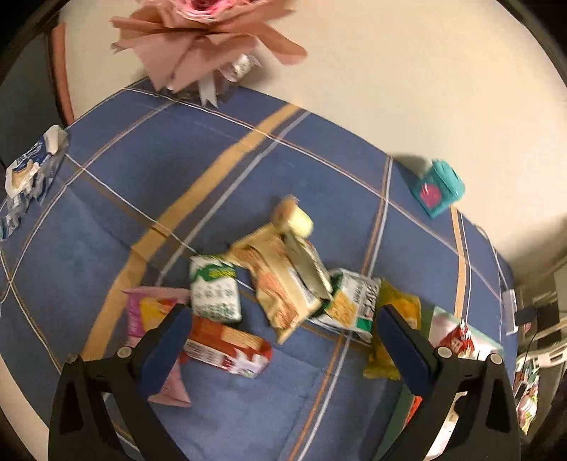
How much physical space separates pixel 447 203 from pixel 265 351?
0.380 meters

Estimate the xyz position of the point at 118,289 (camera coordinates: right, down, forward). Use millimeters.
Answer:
(-165, 47, 171)

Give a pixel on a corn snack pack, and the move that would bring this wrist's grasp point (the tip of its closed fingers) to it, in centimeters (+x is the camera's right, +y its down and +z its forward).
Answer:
(349, 301), offset (6.7, 2.3, 7.3)

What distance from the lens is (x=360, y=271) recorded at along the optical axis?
0.824ft

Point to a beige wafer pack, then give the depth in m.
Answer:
[280, 284], 0.177 m

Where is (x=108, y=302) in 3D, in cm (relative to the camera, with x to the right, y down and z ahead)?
(-17.6, 6.0, 16.2)

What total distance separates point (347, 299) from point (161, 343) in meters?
0.176

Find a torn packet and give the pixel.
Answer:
(30,170)

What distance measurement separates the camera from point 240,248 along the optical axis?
7.36 inches

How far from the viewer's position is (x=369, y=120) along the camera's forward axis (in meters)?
0.370

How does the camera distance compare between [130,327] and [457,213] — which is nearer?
[130,327]

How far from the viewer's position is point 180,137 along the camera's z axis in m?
0.282

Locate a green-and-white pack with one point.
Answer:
(214, 291)

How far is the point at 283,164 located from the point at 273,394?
0.946ft

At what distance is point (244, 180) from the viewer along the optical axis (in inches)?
10.61

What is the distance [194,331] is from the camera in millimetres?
143

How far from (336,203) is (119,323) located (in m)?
0.299

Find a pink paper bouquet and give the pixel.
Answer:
(209, 39)

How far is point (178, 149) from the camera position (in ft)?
0.887

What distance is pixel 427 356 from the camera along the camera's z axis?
0.198ft

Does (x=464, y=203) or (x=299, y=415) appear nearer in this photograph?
(x=299, y=415)

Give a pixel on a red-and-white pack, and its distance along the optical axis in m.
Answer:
(227, 346), 0.145 m

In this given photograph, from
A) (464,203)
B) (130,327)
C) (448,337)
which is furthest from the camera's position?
(464,203)
